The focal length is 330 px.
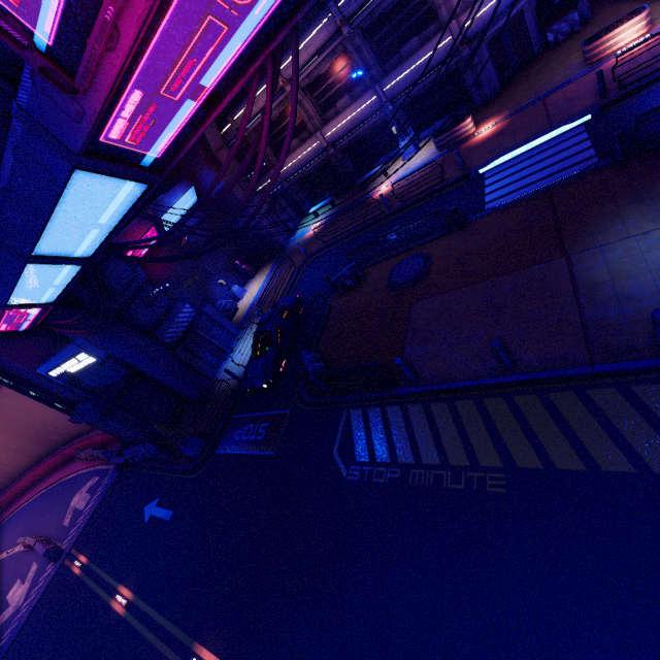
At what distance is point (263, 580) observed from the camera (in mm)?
9453

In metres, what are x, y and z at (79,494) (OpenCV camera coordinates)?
(-17.11, 11.25, 22.58)

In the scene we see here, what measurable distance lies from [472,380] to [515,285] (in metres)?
3.45

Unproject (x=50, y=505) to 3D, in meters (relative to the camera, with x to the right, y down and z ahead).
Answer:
(-21.20, 13.31, 24.98)

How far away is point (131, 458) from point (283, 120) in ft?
82.3

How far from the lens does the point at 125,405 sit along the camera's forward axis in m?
18.3

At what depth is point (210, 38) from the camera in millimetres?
4355

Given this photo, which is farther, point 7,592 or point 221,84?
point 7,592

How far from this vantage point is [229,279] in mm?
27141

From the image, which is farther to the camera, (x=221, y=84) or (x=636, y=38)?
(x=636, y=38)

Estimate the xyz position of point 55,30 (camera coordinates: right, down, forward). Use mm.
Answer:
(-3265, -3559, 3920)

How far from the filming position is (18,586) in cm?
1962

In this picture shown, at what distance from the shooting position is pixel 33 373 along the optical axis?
16.0 m

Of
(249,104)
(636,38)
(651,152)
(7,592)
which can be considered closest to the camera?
(249,104)

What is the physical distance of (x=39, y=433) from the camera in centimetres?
2673

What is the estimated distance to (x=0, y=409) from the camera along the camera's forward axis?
24.5 m

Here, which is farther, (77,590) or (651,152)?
(77,590)

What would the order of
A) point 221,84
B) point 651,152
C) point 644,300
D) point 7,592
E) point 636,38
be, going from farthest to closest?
point 7,592
point 636,38
point 651,152
point 644,300
point 221,84

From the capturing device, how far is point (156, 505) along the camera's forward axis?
51.0ft

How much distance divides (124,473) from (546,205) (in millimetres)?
25400

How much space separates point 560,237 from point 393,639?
11.4 metres

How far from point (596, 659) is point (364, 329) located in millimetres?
10256

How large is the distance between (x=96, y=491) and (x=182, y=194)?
20944 mm
